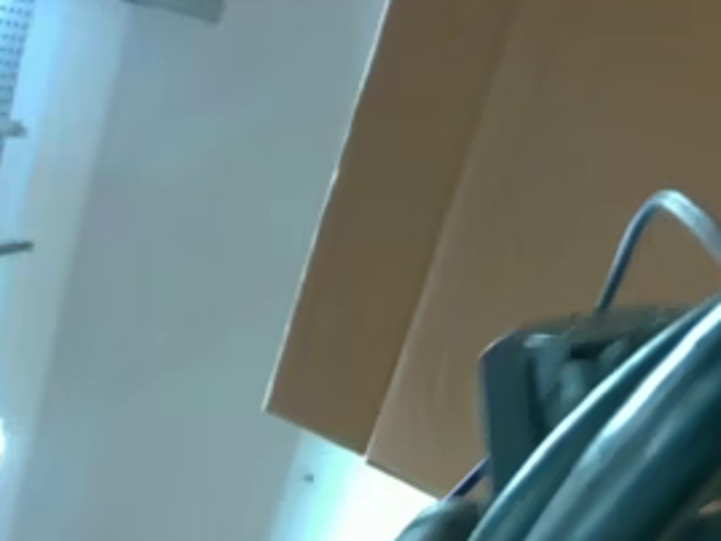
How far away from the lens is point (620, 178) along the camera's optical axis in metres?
0.848

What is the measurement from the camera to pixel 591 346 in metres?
0.258

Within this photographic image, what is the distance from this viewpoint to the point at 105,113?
2.859 meters

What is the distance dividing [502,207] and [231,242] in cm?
188.9

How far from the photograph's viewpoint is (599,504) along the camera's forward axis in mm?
62

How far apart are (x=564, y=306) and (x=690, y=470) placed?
853 millimetres

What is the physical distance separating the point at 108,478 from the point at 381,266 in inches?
88.99

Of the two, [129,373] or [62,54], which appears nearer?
[62,54]

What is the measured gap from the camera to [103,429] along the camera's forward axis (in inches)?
116.54

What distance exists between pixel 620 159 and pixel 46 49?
79.77 inches

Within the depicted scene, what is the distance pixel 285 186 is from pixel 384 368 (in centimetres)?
169.6

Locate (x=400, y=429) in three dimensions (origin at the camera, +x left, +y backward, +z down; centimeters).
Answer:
(-4.9, -100.3, 18.5)

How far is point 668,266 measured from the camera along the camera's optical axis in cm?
82.3

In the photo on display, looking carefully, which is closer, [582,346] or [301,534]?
[582,346]

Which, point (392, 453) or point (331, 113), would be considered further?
point (331, 113)

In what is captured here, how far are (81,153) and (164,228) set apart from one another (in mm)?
340

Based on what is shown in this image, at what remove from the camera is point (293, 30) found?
261.0cm

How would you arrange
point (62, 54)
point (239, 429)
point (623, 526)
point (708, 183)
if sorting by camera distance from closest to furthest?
point (623, 526) < point (708, 183) < point (62, 54) < point (239, 429)

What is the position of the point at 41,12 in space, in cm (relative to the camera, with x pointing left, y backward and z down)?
(84.1, -240.9, -68.8)

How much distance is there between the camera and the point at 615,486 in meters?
0.061

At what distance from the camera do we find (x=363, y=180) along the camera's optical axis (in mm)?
994

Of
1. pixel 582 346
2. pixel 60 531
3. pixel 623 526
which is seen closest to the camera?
pixel 623 526

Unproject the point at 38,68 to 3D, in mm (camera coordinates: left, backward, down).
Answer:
(866, -2456, -549)
